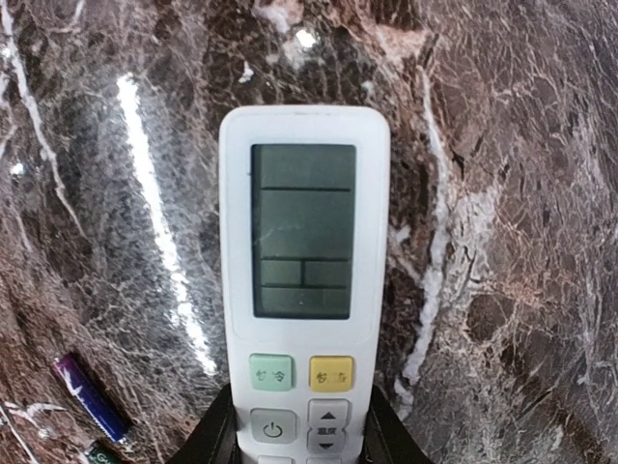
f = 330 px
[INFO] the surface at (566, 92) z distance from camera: 7 cm
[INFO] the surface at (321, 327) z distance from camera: 7 cm
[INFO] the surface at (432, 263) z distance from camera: 9 cm
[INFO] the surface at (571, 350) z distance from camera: 9 cm
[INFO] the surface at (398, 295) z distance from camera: 9 cm
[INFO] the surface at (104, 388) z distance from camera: 11 cm
